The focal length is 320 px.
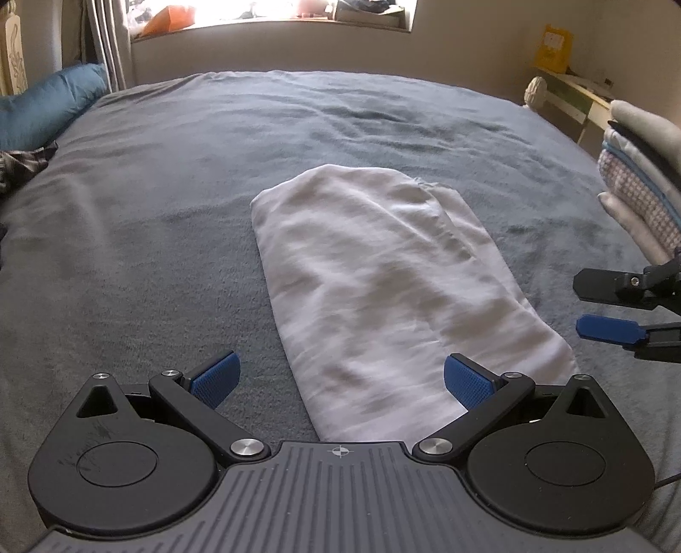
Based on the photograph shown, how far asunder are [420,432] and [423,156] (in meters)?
0.38

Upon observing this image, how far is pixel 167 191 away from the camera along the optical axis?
32.2cm

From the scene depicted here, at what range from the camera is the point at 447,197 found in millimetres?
316

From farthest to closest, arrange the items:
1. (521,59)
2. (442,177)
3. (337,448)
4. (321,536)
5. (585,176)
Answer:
(521,59)
(585,176)
(442,177)
(337,448)
(321,536)

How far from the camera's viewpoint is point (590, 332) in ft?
0.57

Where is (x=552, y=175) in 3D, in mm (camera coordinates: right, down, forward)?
(393, -196, 478)

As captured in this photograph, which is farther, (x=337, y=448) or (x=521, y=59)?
(x=521, y=59)

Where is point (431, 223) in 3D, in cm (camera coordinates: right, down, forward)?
(8.0, -5.0, 27.3)

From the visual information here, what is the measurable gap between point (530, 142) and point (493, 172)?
278 millimetres

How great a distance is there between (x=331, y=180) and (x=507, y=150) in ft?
1.40

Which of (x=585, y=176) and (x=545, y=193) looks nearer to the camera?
(x=545, y=193)

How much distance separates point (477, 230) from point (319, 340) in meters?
0.19

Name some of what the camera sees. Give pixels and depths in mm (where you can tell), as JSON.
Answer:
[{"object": "blue pillow", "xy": [46, 106]}, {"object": "white garment", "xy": [382, 280], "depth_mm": 230}, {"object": "grey-blue bed cover", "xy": [170, 178], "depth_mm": 343}]

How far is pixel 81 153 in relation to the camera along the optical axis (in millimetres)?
395

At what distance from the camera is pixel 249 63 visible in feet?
3.99

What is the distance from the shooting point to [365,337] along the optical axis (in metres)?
0.20

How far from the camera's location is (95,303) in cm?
21.6

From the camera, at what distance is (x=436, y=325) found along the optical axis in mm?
221
